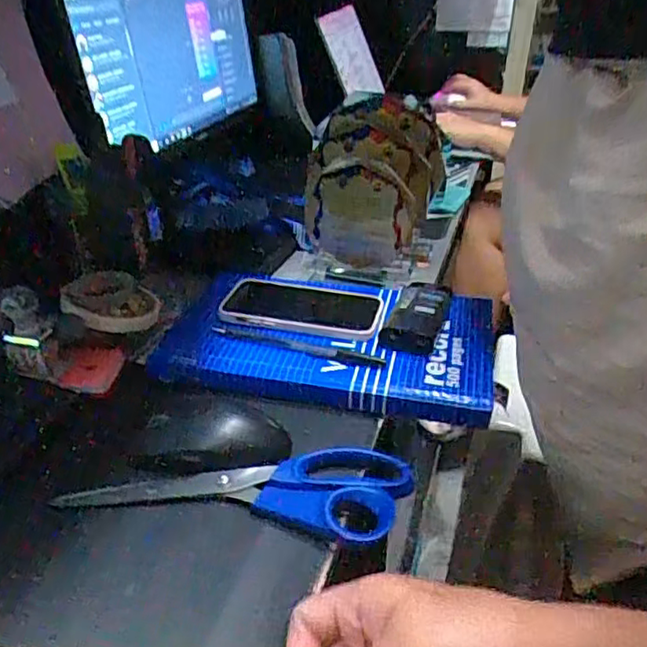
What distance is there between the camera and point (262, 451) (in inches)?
17.83

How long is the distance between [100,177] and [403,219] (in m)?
0.318

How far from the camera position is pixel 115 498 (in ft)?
1.377

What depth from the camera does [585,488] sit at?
0.431 meters

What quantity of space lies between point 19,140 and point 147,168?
0.151 meters

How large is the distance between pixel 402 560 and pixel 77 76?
59.5 centimetres

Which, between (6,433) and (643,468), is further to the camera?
(6,433)

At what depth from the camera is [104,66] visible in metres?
0.767

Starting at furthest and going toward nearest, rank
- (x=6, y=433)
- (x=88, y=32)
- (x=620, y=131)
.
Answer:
(x=88, y=32) → (x=6, y=433) → (x=620, y=131)

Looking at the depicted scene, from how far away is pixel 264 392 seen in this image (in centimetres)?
51.3

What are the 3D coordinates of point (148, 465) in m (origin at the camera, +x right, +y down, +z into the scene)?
(-0.123, 0.100, 0.443)

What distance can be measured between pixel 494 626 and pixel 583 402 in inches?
6.93

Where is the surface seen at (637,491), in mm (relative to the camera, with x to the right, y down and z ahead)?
(200, 107, 396)

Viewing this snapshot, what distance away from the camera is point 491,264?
1.187 m

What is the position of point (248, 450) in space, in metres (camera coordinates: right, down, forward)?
(-0.054, 0.091, 0.451)

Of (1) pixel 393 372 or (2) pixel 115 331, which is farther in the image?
(2) pixel 115 331

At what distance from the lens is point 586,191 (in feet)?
1.244

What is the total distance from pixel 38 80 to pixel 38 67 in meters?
0.014

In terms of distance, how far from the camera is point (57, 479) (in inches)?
16.91

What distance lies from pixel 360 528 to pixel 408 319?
0.706 ft

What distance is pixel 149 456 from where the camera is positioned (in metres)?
0.449

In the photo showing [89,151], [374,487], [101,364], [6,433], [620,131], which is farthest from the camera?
[89,151]

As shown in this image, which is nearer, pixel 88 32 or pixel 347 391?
pixel 347 391
